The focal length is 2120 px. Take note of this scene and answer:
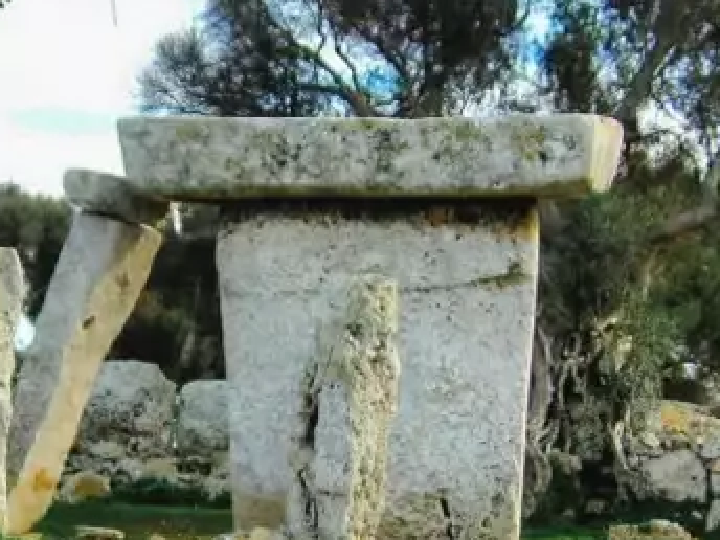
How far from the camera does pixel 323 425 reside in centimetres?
1120

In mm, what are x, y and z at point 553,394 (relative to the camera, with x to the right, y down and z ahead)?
(1850, 1190, 20321)

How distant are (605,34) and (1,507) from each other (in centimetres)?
1500

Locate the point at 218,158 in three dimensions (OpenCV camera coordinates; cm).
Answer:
(-96, -76, 1433)

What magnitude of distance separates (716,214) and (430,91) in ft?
14.9

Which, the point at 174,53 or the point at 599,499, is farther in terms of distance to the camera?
the point at 174,53

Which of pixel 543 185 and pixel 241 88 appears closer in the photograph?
pixel 543 185

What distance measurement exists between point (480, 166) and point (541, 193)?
451 mm

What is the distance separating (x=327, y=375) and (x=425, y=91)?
1683 centimetres

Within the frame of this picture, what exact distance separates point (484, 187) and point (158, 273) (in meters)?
17.9

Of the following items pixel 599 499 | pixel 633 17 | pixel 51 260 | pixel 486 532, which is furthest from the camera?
pixel 51 260

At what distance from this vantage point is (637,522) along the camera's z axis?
1772cm

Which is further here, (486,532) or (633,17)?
(633,17)

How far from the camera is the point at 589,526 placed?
1811 centimetres

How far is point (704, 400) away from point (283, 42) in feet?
25.2

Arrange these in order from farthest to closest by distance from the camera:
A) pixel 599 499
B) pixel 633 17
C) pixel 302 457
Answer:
pixel 633 17 → pixel 599 499 → pixel 302 457

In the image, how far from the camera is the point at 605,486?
18845 mm

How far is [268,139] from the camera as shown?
560 inches

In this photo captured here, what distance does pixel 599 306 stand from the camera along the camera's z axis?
848 inches

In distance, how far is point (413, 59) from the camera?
28.1m

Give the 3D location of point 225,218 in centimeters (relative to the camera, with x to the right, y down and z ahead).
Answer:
(-94, -36, 1480)

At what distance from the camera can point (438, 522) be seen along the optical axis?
45.7 feet

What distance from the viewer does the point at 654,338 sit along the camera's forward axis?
69.6 feet
